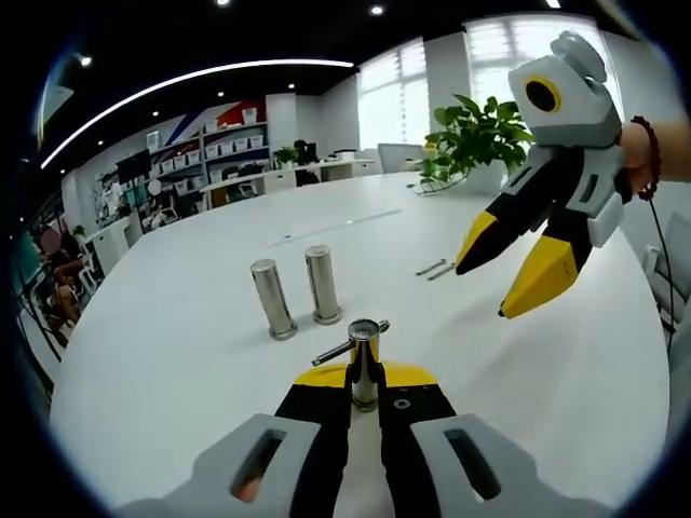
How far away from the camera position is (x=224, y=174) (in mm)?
3960

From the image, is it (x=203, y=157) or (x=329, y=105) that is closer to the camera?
(x=203, y=157)

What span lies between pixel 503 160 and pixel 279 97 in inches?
215.11

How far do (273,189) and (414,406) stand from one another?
2.884 metres

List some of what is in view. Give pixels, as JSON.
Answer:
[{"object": "thin cotter pin", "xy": [340, 348]}]

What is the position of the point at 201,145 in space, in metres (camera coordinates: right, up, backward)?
(-3.258, 2.430, -3.416)

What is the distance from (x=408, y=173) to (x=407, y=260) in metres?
1.052

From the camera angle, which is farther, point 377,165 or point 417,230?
point 377,165

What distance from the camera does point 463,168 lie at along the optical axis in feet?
2.024

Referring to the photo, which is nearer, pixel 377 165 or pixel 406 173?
pixel 406 173

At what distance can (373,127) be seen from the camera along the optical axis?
3660mm

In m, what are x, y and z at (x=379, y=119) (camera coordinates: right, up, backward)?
(0.351, 2.514, -3.431)

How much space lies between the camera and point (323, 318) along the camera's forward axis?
19.1 centimetres

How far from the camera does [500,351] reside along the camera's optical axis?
144 mm

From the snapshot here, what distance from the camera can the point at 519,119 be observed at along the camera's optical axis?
20.11 inches

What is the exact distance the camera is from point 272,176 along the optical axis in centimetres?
252.5

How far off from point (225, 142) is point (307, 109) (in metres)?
2.142

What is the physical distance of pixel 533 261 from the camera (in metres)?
0.090
